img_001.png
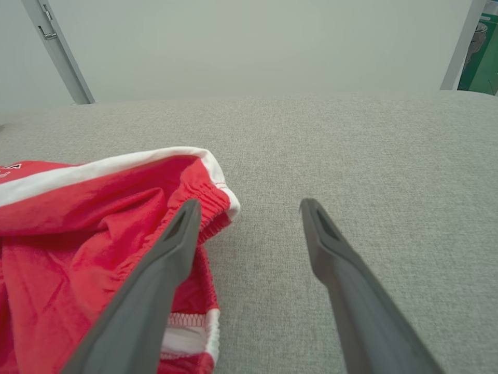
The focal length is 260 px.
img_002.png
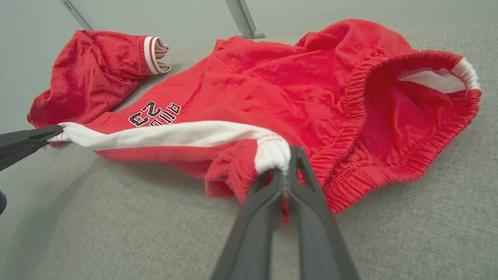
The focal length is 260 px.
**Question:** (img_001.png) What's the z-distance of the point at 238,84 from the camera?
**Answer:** 639 mm

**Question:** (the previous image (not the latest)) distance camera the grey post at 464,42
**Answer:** 529 mm

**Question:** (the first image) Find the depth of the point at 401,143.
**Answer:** 251 mm

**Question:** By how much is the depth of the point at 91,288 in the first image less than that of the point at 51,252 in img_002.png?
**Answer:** 165 mm

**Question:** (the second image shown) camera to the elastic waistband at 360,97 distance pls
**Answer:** 147 mm

